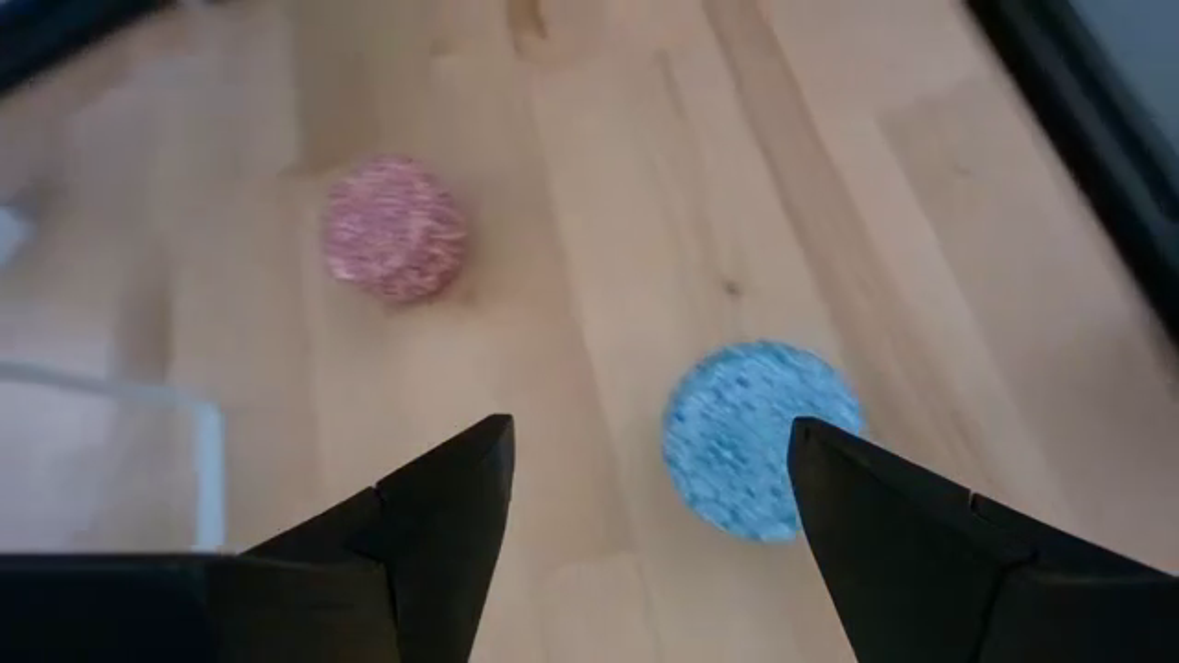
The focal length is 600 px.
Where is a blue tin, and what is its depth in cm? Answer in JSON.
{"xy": [759, 439], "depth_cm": 18.8}
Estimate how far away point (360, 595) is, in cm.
5.3
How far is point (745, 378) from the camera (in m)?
0.194
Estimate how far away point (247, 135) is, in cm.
36.2
